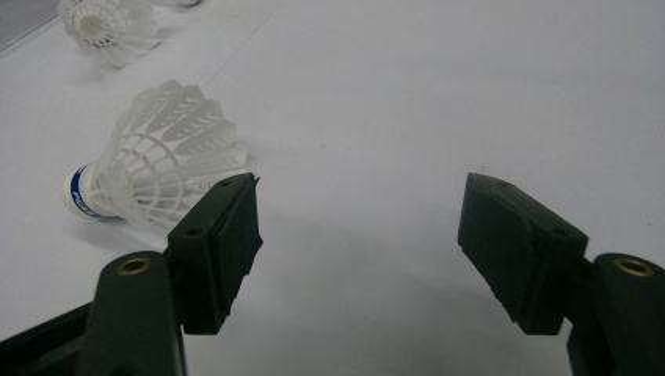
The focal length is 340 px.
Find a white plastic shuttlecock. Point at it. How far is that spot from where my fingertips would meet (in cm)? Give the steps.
Where the fingertips would meet: at (358, 214), depth: about 11.2 cm
White plastic shuttlecock: at (174, 152), depth: about 15.0 cm
Ahead = object depth - fingertip depth = 15.0 - 11.2 = 3.8 cm
Right of the fingertips: about -7.8 cm
Down from the fingertips: about -2.4 cm
Total distance = sqrt(ahead^2 + right^2 + down^2) = sqrt(3.8^2 + (-7.8)^2 + (-2.4)^2) = 9.0 cm
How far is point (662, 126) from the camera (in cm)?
14.6
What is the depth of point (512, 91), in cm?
17.4
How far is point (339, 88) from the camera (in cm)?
19.7
